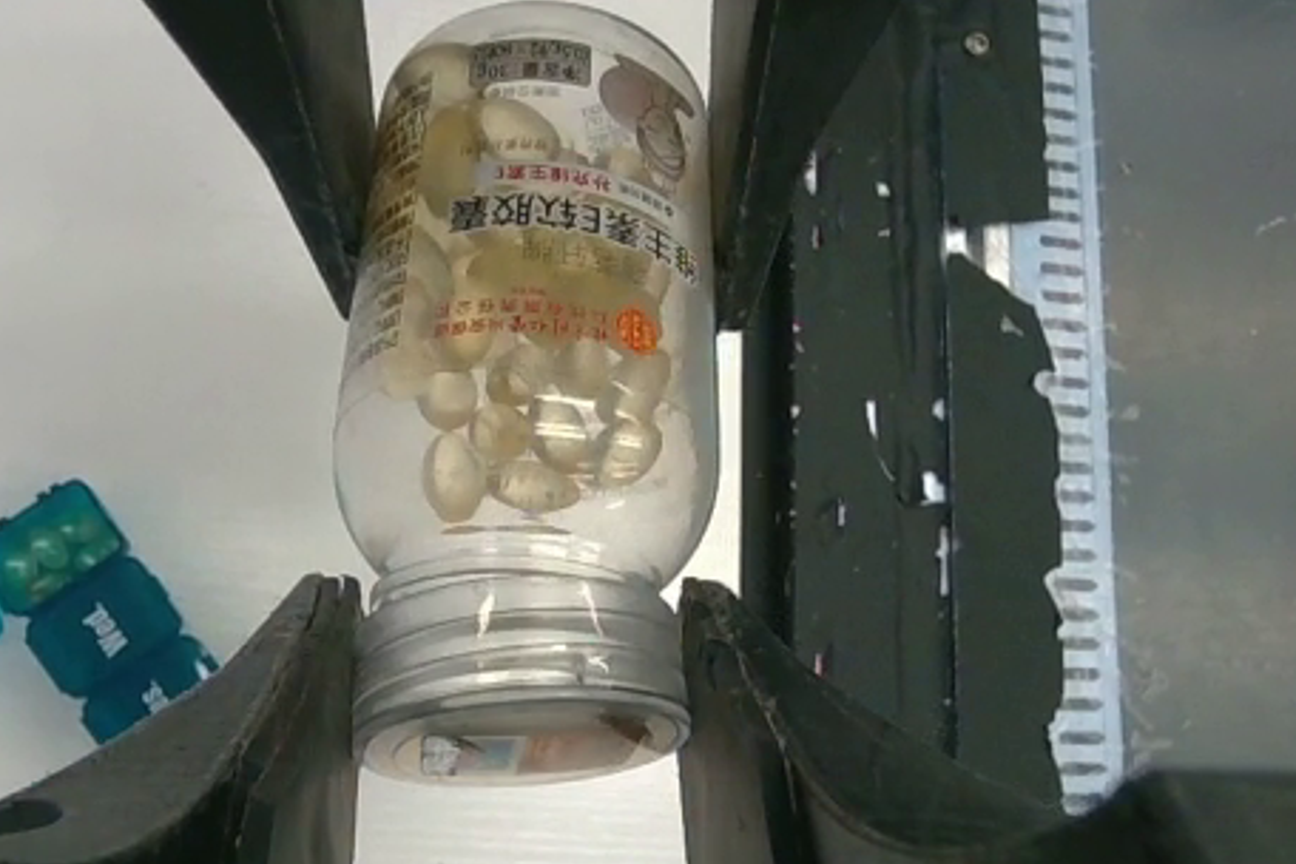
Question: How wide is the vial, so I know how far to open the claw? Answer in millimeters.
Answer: 47 millimeters

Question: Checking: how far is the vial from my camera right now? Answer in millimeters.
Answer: 126 millimeters

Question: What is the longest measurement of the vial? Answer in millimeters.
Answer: 103 millimeters

